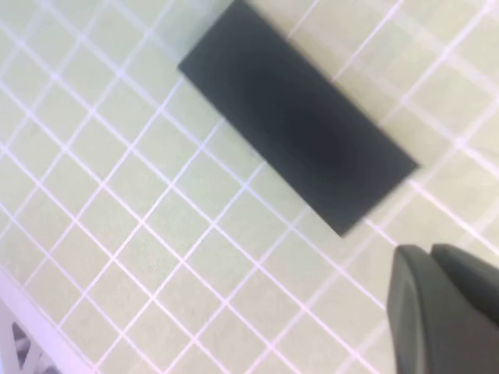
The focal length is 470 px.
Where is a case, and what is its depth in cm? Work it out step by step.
Location: (301, 116)
Endpoints: (258, 152), (329, 81)
Apparent size = sqrt((329 - 258)**2 + (152 - 81)**2) = 100 px
True size ~ 6.7 cm
Distance = focal length * true size / apparent size = 470 * 6.7 / 100 = 31.5 cm
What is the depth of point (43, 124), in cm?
44.6
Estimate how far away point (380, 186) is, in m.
0.310
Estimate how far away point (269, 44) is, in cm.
32.8
